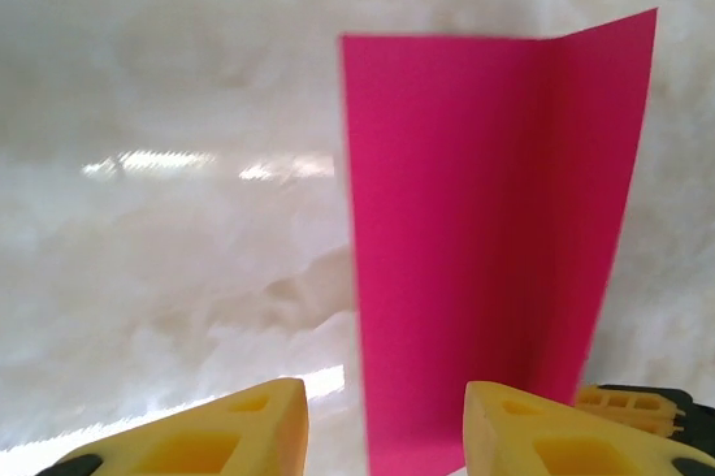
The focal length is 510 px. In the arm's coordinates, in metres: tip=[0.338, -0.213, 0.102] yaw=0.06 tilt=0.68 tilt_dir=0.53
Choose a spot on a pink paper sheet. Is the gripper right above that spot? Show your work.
Pink paper sheet: at (493, 145)
Spot straight below the gripper: (227, 286)
Gap right in the image ≈ 0.113 m
Gap up in the image ≈ 0.043 m
Image right, in the arm's axes = (cos(yaw), sin(yaw)) = (cos(0.06), sin(0.06)) = (0.998, 0.060)
Image up, in the arm's axes = (-sin(yaw), cos(yaw)) = (-0.060, 0.998)
Move = gap right × image right + gap up × image up = 0.113 × (0.998, 0.060) + 0.043 × (-0.060, 0.998) = (0.110, 0.050) m
New position = tip + move = (0.338, -0.213) + (0.110, 0.050) = (0.448, -0.163) m
Length of the move = √(0.110² + 0.050²) = 0.121 m
Lined up (within 0.02 m)? 0.121 ≥ 0.02, so no
